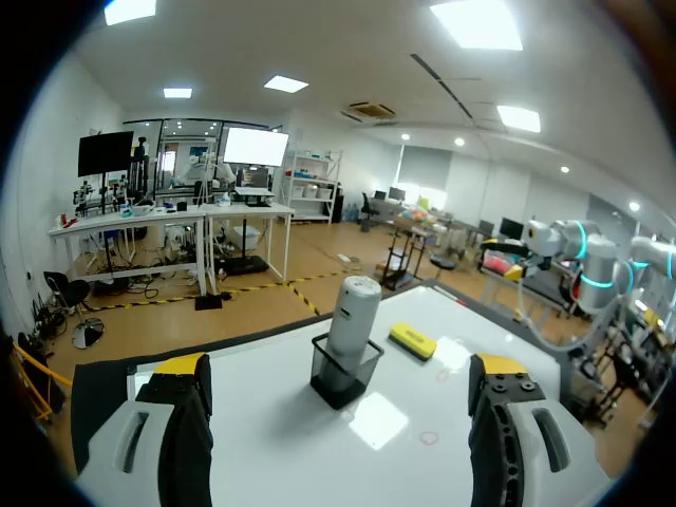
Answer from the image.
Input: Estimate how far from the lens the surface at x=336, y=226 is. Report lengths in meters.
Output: 5.06
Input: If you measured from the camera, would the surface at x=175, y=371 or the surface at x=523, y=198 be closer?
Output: surface at x=175, y=371
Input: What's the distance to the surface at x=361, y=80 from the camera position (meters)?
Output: 2.40
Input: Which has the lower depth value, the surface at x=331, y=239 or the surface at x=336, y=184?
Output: surface at x=331, y=239
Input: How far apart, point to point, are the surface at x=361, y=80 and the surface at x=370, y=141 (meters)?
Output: 3.04
